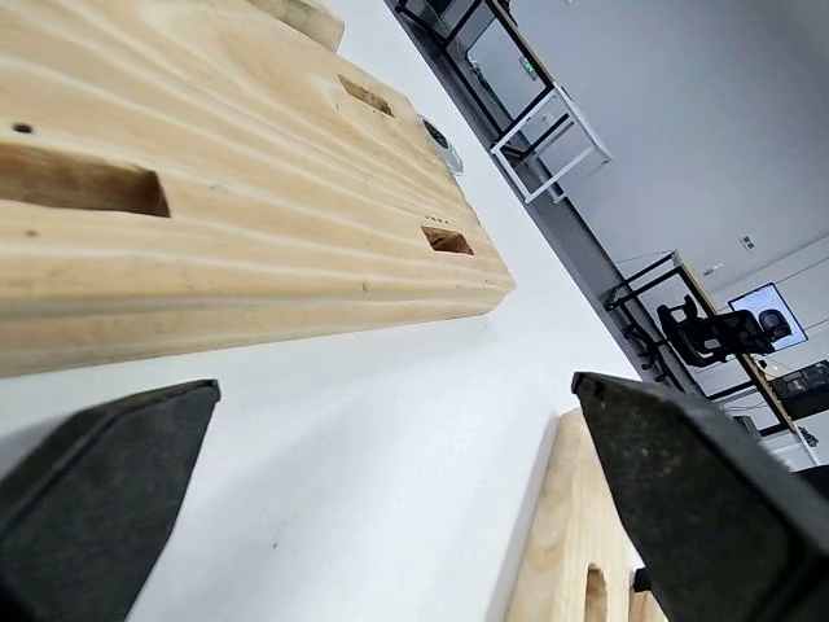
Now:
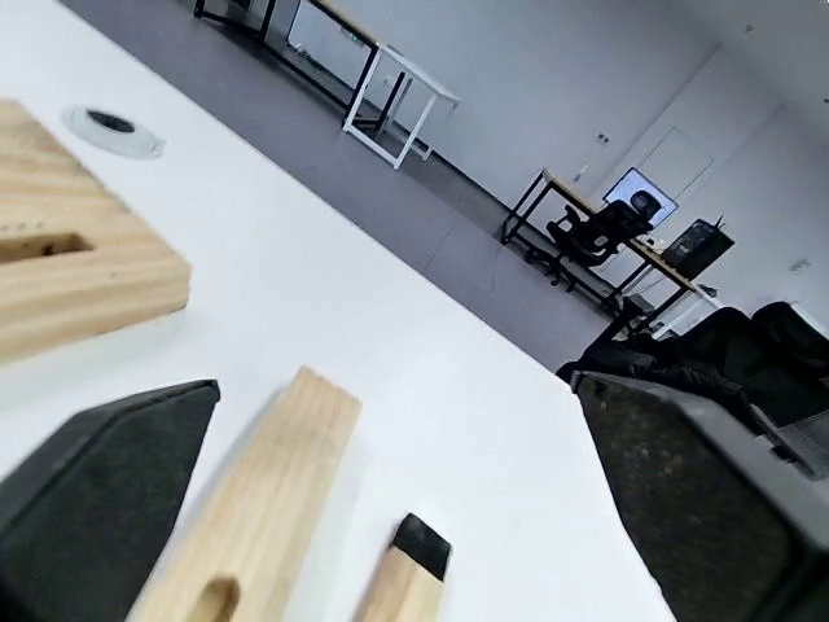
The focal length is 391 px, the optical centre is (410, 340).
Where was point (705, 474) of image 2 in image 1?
on the gripper
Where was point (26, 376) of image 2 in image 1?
[415, 338]
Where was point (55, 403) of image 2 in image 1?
[434, 368]
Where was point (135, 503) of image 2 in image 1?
on the gripper
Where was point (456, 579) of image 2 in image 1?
out of view
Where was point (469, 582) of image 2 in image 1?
out of view
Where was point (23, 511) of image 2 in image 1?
on the gripper
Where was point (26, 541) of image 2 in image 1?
on the gripper
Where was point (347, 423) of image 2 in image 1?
hidden
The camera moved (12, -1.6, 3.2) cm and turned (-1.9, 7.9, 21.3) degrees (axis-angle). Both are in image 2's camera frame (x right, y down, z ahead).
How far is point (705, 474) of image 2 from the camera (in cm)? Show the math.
Match in image 1: it moves with the camera, so can't triangulate
Depth: about 5.8 cm
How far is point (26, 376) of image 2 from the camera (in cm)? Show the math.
Match in image 1: (415, 338)
Lens distortion: small
Corrected for the turn = (415, 338) rotated by (1.9, -7.9, -21.3) degrees = (359, 334)
Parallax in x = 359 - 26 = 333 px
Pixels from centre = 359 - 410 = -51 px
Depth = (focal length * move right - pixels from centre * move ahead) / parallax = (391 * 12 - (-51) * 3.2) / 333 = (4692 - (-163.2)) / 333 = 4855.2 / 333 = 14.6 cm
